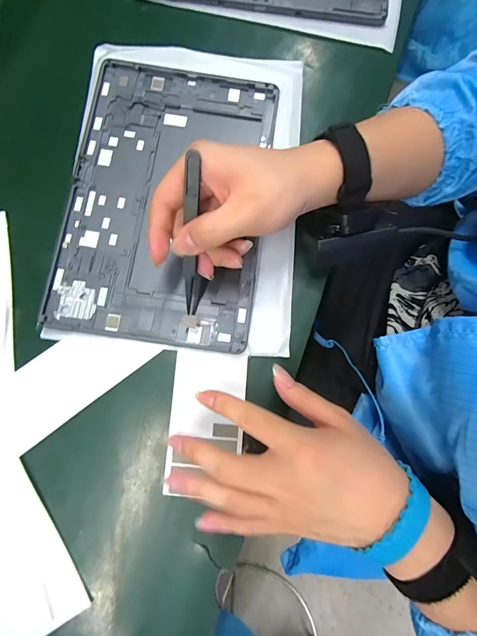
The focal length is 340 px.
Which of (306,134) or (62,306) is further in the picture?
(306,134)

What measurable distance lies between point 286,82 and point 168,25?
0.140 m

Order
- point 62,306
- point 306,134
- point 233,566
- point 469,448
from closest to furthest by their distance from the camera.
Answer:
point 469,448 < point 233,566 < point 62,306 < point 306,134

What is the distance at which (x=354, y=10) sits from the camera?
1.140ft

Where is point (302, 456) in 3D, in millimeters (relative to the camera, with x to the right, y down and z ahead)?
(40, 86, 212)

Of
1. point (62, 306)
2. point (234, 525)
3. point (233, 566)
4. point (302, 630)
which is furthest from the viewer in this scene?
point (302, 630)

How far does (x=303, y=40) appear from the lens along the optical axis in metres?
0.343

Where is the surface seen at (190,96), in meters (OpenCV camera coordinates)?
(-0.045, -0.209, 0.322)

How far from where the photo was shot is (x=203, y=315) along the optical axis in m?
0.283

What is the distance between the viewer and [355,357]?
0.415 metres

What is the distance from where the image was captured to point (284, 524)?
0.215 meters

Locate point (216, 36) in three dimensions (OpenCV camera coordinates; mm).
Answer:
(-22, -287, 348)

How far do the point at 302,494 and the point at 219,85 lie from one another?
1.161 ft

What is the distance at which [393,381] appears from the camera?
0.308m

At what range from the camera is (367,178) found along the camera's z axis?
247 millimetres

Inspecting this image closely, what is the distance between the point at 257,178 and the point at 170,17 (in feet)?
0.888

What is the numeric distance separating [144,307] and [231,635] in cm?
57.2

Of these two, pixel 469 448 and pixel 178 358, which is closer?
pixel 469 448

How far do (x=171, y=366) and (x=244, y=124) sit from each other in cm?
23.4

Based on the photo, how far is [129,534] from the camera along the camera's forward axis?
0.254 m

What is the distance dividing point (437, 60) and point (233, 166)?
2.256 ft

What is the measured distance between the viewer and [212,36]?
348mm
